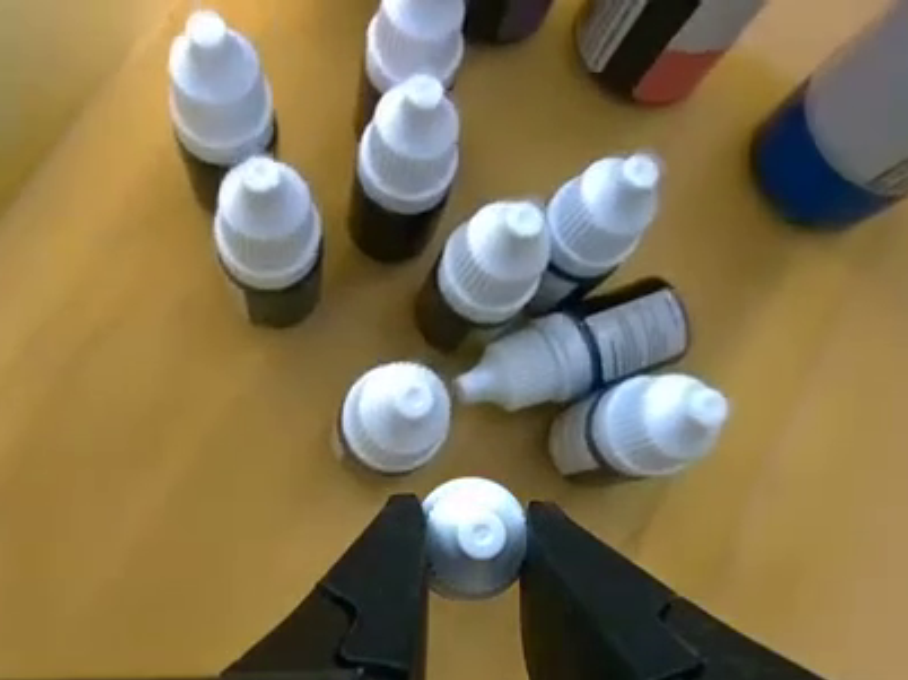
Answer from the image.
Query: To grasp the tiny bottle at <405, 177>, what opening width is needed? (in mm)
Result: Width-wise, the tiny bottle at <405, 177> comes in at 17 millimetres.
